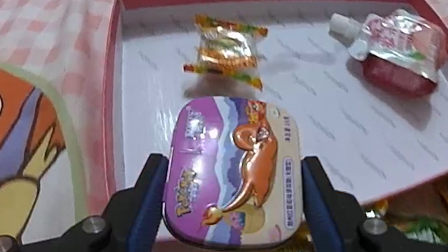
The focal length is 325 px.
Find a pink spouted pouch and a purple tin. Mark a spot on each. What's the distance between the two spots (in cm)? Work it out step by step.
Pink spouted pouch: pixel (396, 52), depth ≈ 21.7 cm
Purple tin: pixel (233, 167), depth ≈ 10.8 cm
Difference across the image ≈ 13.1 cm
Depth difference = 21.7 − 10.8 = 10.9 cm
Distance = √(difference across the image² + depth difference²) = √(13.1² + 10.9²) = 17.0 cm
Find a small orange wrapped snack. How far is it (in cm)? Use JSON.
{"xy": [225, 48], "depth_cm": 21.1}
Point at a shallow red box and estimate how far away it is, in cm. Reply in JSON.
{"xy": [109, 89], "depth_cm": 18.3}
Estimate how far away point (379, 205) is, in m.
0.145
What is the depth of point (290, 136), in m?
0.121
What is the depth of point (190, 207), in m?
0.098
